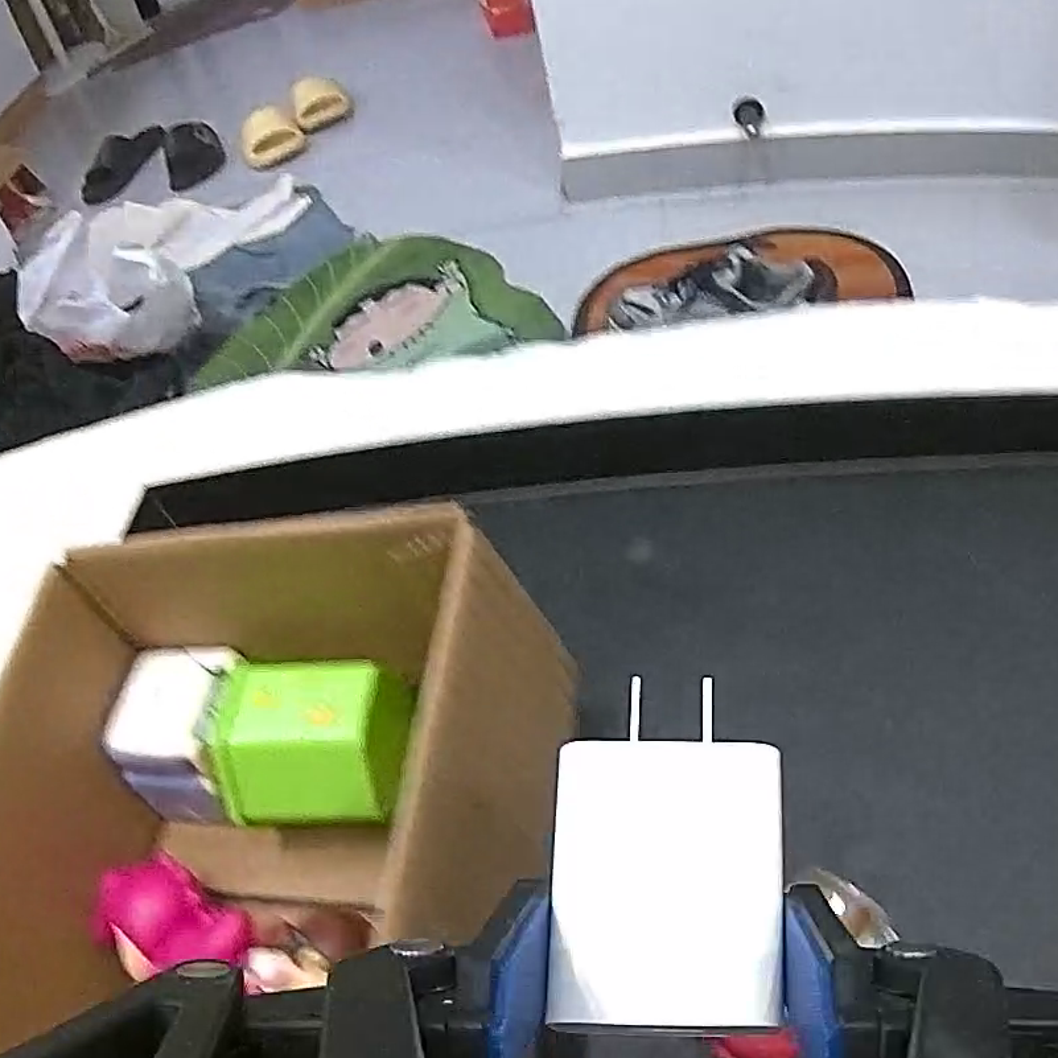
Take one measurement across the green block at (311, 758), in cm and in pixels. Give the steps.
True span ≈ 4.9 cm
Opposite edges: (311, 663), (311, 823)
Span in the image = 823 − 663 = 160 px
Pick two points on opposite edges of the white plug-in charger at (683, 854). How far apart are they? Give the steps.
True span ≈ 3.3 cm
Opposite edges: (553, 849), (782, 858)
Span in the image = √((782 − 553)² + (858 − 849)²) = 229 px
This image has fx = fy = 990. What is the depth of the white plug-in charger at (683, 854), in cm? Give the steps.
Distance = focal length × true span ÷ span in the image = 990 × 3.3 ÷ 229 = 14.3 cm
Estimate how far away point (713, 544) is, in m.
0.358
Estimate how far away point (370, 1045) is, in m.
0.075
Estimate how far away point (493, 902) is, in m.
0.237
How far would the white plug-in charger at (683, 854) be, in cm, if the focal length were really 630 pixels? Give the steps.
Distance = focal length × true span ÷ span in the image = 630 × 3.3 ÷ 229 = 9.1 cm
